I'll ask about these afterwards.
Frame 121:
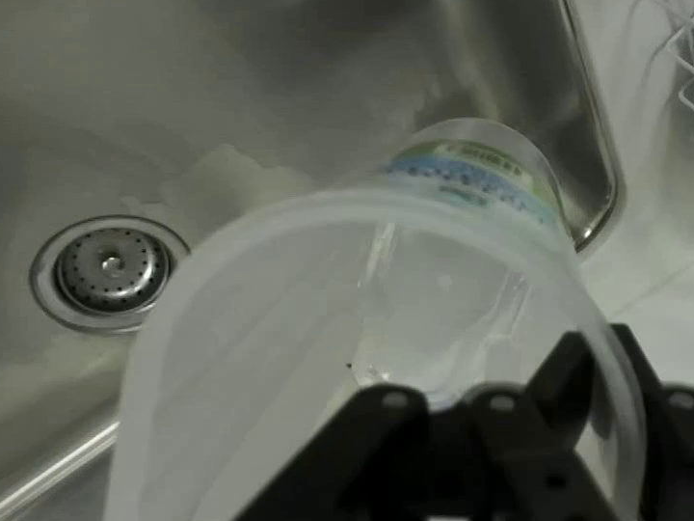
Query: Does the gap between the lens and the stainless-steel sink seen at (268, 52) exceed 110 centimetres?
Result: No.
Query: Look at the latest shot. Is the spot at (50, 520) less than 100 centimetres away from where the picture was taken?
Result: Yes.
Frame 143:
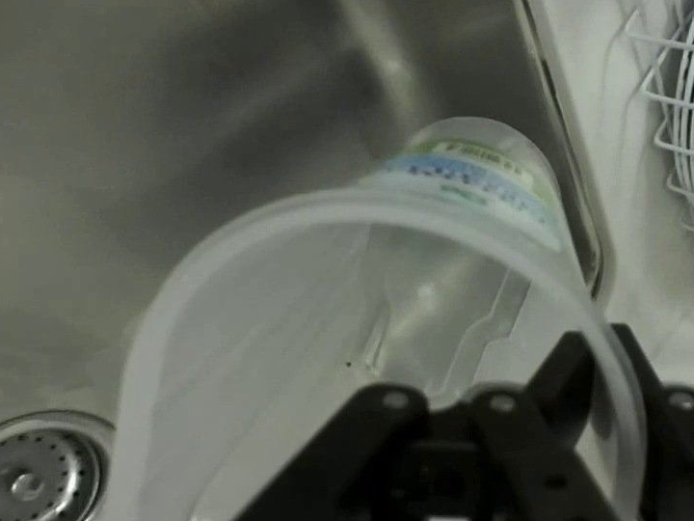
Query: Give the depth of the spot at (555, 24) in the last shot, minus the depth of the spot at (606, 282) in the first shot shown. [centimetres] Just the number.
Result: -23.6
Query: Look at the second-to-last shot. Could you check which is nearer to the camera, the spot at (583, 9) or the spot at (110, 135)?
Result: spot at (583, 9)
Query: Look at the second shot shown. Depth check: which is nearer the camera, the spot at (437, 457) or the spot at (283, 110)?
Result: spot at (437, 457)
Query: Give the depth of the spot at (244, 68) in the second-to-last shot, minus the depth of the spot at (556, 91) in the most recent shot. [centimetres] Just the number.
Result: 11.0
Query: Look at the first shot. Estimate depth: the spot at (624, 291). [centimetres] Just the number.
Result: 61.8
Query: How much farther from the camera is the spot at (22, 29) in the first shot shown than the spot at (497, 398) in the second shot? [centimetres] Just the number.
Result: 32.9
